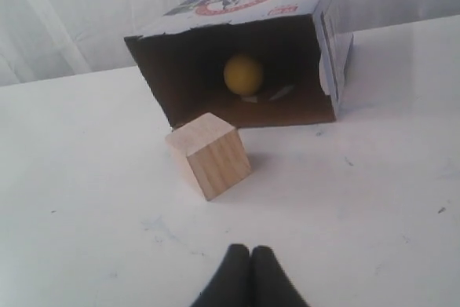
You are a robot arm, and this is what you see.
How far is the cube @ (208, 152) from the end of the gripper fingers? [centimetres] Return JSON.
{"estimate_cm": 26.8}

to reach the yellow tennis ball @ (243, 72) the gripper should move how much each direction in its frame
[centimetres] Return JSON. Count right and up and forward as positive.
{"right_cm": -0.3, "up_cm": 1.5, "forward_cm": 43.9}

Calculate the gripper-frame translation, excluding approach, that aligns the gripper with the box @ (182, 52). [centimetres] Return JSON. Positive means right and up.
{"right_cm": -7.8, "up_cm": 4.2}

